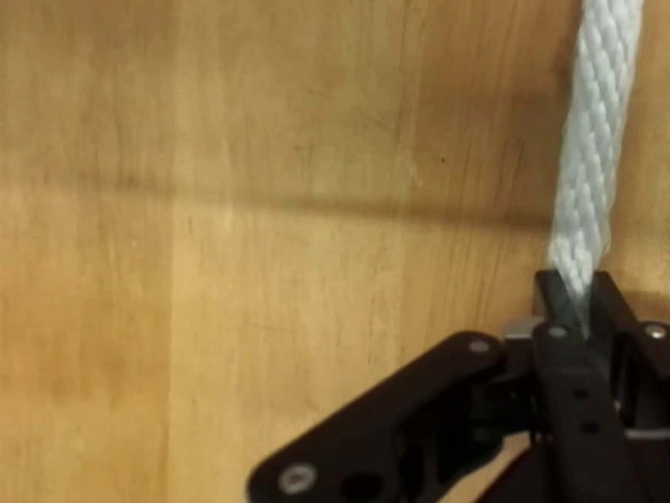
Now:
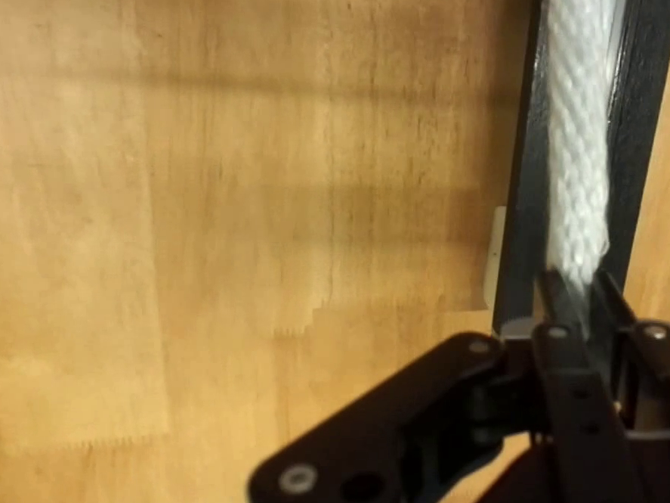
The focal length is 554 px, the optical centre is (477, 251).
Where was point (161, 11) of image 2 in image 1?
[451, 127]
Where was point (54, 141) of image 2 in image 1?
[291, 297]
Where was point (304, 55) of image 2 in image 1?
[640, 187]
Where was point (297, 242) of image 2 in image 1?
hidden
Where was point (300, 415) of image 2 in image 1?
out of view
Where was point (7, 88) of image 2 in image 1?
[251, 228]
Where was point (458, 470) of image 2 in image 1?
on the gripper
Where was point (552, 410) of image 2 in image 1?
on the gripper
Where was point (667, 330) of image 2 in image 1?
on the gripper
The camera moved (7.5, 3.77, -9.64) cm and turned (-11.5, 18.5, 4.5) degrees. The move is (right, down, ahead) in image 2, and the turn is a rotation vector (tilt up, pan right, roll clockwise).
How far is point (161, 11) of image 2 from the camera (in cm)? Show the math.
Match in image 1: (451, 127)
Lens distortion: small
Without the rotation = (451, 127) rotated by (11.5, -18.5, -4.5) degrees = (236, -2)
Shift in x = 236 − 161 = 75 px
Pixels from centre = 236 − 477 = -241 px
Depth = (focal length × move right − pixels from centre × move ahead) ÷ shift = (554 × 7.5 − (-241) × (-9.64)) ÷ 75 = (4155 − 2323.24) ÷ 75 = 1831.76 ÷ 75 = 24.4 cm
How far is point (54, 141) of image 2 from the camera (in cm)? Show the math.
Match in image 1: (291, 297)
Lens distortion: small
Without the rotation = (291, 297) rotated by (11.5, -18.5, -4.5) degrees = (59, 208)
Shift in y = 208 − 141 = 67 px
Pixels from centre = 208 − 251 = -43 px
Depth = (focal length × move down − pixels from centre × move ahead) ÷ shift = (554 × 3.77 − (-43) × (-9.64)) ÷ 67 = (2088.58 − 414.52) ÷ 67 = 1674.06 ÷ 67 = 25.0 cm
